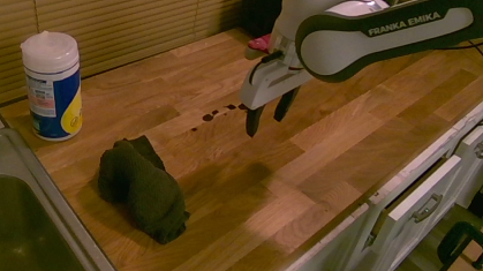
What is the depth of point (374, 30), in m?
0.579
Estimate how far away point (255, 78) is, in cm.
76.0
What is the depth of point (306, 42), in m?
0.636
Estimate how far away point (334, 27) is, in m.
0.609
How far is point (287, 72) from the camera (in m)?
0.795
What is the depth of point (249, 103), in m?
0.780
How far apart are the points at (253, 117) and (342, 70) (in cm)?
25.9
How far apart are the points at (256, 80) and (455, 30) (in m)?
0.305
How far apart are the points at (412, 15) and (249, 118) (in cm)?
37.5
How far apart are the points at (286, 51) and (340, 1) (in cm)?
11.8
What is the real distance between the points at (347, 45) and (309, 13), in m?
0.126
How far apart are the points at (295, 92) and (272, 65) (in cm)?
14.5
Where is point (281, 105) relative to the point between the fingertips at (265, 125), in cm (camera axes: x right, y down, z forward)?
3.3, -3.8, 0.6
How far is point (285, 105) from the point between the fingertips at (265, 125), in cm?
5.5
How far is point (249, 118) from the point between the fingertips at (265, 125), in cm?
6.7
